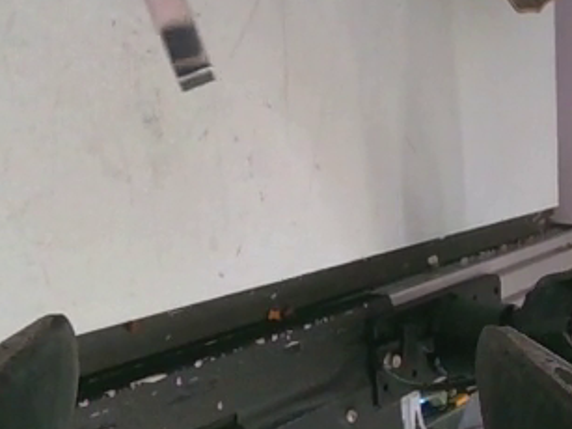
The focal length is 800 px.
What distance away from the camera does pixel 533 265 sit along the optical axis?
0.813 metres

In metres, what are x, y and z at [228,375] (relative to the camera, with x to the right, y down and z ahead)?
(-0.036, 0.100, 0.492)

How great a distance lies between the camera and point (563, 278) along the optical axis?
23.18 inches

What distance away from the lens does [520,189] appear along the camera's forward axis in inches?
31.25

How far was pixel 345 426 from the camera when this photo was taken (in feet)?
1.890

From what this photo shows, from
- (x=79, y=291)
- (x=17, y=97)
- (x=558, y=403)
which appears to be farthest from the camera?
(x=79, y=291)

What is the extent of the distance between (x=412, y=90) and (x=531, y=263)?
0.892 feet

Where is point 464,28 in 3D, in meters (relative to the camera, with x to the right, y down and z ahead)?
(0.155, -0.160, 0.699)

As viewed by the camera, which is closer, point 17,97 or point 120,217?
point 17,97

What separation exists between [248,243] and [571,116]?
1.750ft

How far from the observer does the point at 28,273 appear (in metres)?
0.391

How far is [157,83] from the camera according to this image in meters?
0.449

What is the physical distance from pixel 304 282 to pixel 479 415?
0.266 m

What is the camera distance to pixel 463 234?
71.8 cm

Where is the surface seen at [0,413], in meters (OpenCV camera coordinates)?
(-0.039, 0.027, 0.109)

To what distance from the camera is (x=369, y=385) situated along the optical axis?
23.58 inches

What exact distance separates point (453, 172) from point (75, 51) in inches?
15.06

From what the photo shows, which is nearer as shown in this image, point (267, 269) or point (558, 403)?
point (558, 403)

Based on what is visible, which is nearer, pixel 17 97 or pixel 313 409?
pixel 17 97

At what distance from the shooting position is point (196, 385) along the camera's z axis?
0.471 meters

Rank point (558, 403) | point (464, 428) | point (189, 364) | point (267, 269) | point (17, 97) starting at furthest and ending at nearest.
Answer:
point (464, 428) > point (267, 269) > point (189, 364) > point (17, 97) > point (558, 403)

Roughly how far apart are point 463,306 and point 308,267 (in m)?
0.164

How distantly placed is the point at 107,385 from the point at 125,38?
0.615 ft
